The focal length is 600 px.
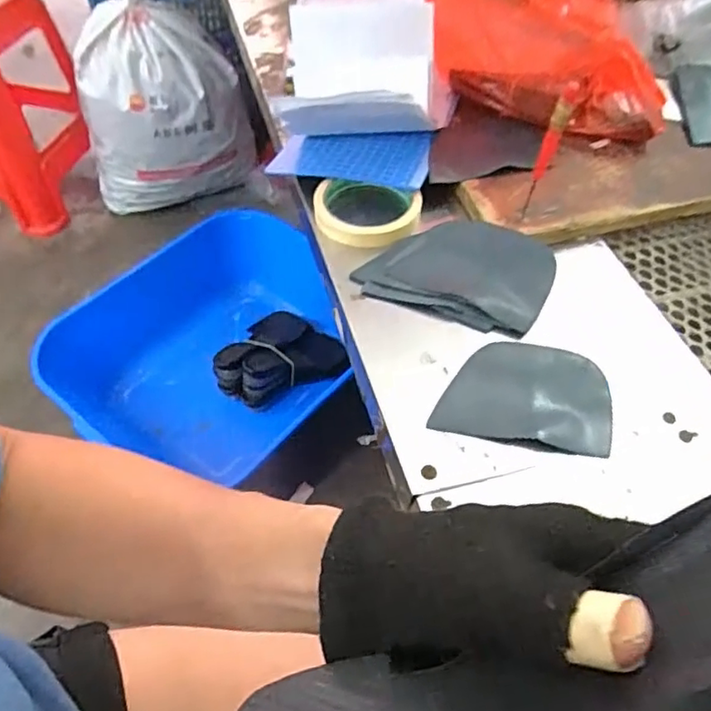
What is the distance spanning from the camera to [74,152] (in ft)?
5.360

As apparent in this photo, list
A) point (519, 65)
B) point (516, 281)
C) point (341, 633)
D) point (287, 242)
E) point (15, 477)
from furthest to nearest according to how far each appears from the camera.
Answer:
point (287, 242), point (519, 65), point (516, 281), point (15, 477), point (341, 633)

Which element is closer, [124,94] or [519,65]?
[519,65]

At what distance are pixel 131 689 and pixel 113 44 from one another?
128.5cm

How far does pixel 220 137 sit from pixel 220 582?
4.682 ft

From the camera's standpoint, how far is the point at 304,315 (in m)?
1.425

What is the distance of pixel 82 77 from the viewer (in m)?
1.339

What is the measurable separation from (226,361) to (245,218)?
35.0 centimetres

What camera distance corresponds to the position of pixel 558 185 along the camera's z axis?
0.529 m

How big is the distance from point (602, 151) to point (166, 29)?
117.0 centimetres

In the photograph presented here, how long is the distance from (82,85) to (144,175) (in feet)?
0.774

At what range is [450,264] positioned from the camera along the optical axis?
1.557 feet

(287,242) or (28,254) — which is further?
(28,254)

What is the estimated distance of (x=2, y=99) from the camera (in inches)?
55.79

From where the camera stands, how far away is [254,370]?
1.184m

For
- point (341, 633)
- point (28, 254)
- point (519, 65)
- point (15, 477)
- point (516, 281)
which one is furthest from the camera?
point (28, 254)

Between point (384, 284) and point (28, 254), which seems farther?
point (28, 254)

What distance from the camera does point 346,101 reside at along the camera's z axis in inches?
19.65

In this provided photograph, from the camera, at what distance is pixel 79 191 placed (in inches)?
68.85

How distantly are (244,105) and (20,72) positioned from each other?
141.5 centimetres

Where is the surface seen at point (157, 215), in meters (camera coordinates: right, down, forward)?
(-0.559, -0.395, 1.687)

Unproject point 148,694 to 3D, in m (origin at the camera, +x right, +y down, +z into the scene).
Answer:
(-0.136, 0.223, 0.392)

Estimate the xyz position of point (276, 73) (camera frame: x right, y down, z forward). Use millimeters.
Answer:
(-91, -326, 689)
